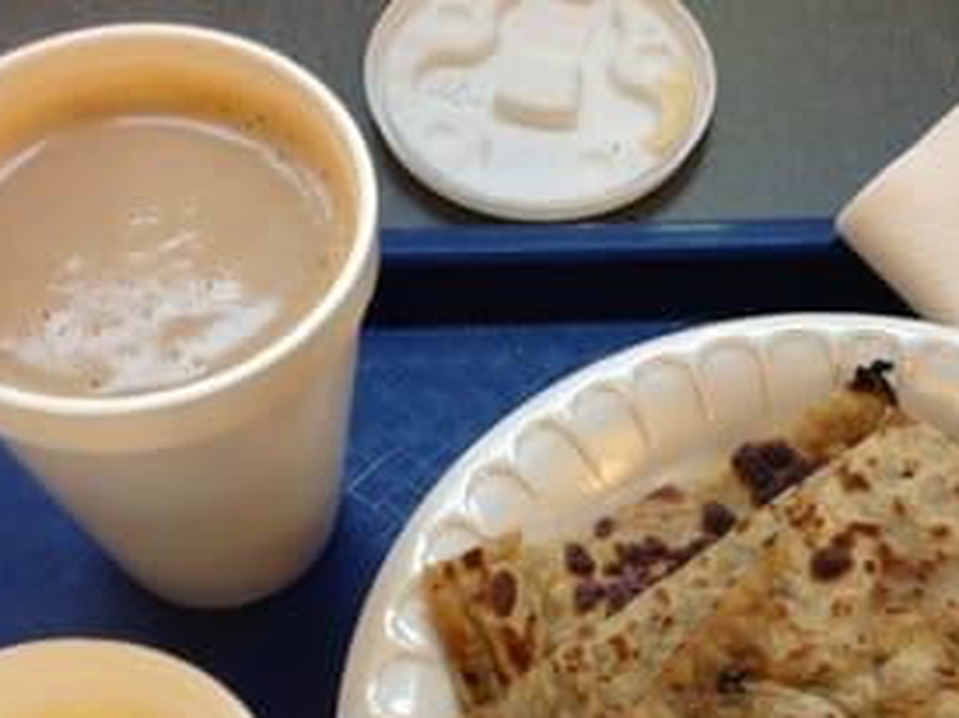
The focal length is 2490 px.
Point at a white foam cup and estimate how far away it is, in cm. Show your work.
Location: (211, 432)
Edges: (36, 47), (267, 593)
Apparent size = √((267 - 36)² + (593 - 47)²) = 593 px
Actual size ≈ 11.4 cm
Distance from the camera = focal length × actual size / apparent size = 2490 × 11.4 / 593 = 47.9 cm
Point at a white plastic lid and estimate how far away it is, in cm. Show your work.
Location: (540, 78)
Edges: (365, 71), (712, 89)
Apparent size = √((712 - 365)² + (89 - 71)²) = 347 px
Actual size ≈ 8.8 cm
Distance from the camera = focal length × actual size / apparent size = 2490 × 8.8 / 347 = 63.1 cm
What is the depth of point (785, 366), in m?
0.538
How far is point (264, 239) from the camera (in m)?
0.482
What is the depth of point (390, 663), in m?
0.496
